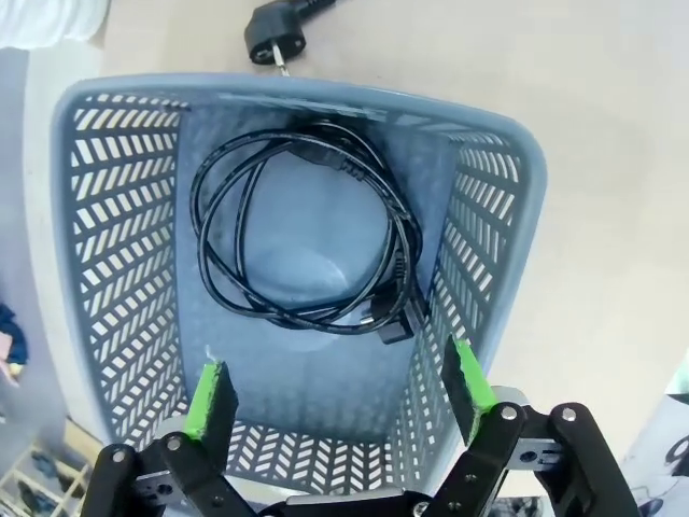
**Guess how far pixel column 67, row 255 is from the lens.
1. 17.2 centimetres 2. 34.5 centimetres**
1

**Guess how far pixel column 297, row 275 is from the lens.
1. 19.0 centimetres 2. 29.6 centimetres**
2

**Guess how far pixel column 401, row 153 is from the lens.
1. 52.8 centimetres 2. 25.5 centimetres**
2

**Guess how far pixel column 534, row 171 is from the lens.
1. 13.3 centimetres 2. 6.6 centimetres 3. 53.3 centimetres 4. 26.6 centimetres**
1

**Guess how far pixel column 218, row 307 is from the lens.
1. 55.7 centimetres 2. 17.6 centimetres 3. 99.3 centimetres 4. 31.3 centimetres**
4

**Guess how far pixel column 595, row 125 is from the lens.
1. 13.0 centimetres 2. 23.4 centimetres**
2

